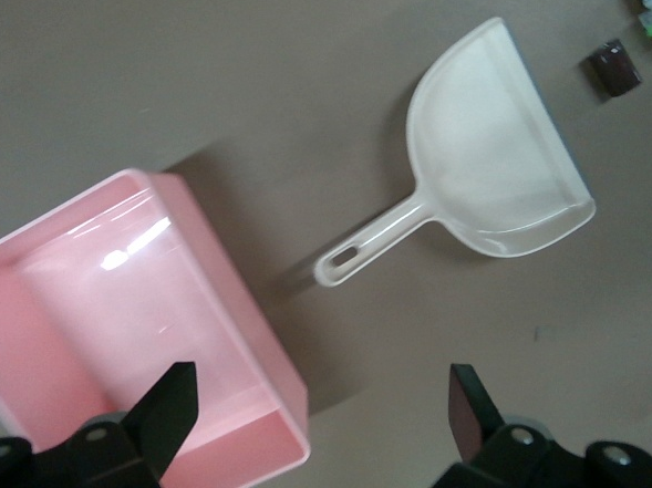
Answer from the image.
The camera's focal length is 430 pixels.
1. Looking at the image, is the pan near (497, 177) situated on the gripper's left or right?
Right, judging by the image.
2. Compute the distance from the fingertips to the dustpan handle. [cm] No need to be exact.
The gap is 25 cm.
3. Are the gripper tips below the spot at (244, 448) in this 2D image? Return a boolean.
False.
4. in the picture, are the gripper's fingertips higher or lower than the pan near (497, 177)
The gripper's fingertips are lower in the picture.
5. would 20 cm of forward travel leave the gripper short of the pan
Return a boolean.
true
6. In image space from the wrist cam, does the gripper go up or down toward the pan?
Up, in the camera frame.
